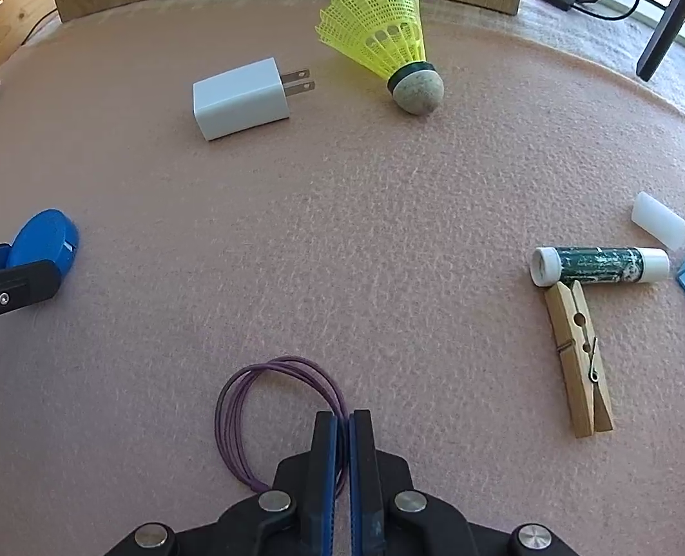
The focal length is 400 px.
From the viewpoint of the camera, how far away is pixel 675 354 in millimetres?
131

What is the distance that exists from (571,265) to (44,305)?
0.804 ft

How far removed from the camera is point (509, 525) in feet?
0.364

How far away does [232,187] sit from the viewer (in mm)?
182

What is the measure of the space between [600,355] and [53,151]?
339mm

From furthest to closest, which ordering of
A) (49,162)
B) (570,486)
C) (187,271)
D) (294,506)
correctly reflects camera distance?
(49,162)
(187,271)
(570,486)
(294,506)

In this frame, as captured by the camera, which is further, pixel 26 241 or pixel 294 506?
pixel 26 241

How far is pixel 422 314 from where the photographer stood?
148 mm

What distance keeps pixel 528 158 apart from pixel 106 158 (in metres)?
0.238

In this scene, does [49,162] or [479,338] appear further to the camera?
[49,162]

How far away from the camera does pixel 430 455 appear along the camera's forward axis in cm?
12.5

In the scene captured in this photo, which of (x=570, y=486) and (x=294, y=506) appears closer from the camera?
(x=294, y=506)

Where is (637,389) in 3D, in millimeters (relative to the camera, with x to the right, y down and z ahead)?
(123, 42, 127)

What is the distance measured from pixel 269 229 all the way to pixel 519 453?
135 mm

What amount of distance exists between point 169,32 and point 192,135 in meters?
0.165

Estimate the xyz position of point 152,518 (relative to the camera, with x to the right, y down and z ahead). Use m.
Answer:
(-0.074, 0.090, 0.119)

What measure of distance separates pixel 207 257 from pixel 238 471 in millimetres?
90

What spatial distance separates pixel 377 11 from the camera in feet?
0.571

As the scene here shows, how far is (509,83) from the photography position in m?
0.207

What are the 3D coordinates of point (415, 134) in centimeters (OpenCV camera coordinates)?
(3.6, -7.2, 18.9)

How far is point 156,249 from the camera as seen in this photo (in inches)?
6.71

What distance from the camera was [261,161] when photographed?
7.39 inches

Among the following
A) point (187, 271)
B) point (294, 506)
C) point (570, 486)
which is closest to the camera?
point (294, 506)
